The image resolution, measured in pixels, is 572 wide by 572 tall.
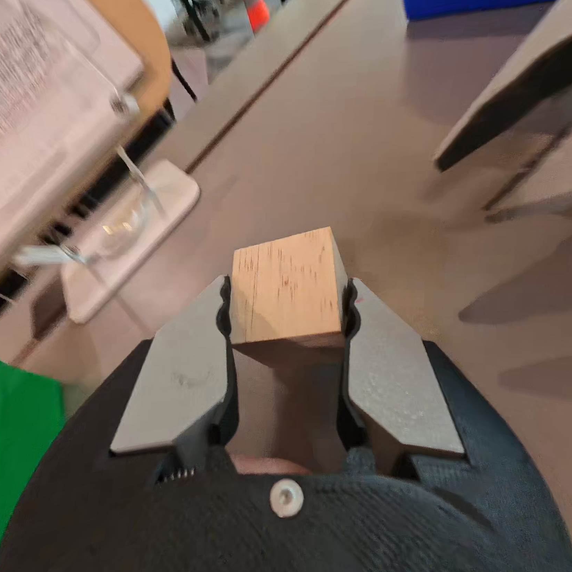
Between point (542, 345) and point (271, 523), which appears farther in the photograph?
point (542, 345)

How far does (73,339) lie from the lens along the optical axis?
0.329 metres

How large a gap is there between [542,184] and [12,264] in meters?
0.351

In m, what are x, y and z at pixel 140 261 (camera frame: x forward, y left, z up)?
(0.333, 0.172, 0.028)

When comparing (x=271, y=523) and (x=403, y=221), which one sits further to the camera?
(x=403, y=221)

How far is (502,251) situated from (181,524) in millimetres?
186

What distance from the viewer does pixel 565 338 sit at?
124mm

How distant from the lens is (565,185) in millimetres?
75

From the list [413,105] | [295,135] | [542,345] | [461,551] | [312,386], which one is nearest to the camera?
[461,551]

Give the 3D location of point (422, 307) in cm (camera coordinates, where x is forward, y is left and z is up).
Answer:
(16.0, -7.9, -1.3)

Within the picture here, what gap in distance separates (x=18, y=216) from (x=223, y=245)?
15.7cm

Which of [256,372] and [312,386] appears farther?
[256,372]

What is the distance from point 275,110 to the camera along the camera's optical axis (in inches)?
14.07

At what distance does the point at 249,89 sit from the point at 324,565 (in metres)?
0.505

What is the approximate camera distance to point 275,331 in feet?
0.373

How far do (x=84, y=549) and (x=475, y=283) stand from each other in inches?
7.13

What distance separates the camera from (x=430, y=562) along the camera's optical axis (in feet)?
0.130

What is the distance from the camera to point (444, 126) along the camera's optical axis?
0.219 m

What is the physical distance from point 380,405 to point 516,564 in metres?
0.033

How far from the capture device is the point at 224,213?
30.3cm

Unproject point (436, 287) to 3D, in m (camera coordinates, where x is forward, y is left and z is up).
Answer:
(0.162, -0.088, -0.002)

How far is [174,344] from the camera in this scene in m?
0.088

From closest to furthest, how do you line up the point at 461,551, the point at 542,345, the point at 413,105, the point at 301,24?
the point at 461,551 < the point at 542,345 < the point at 413,105 < the point at 301,24
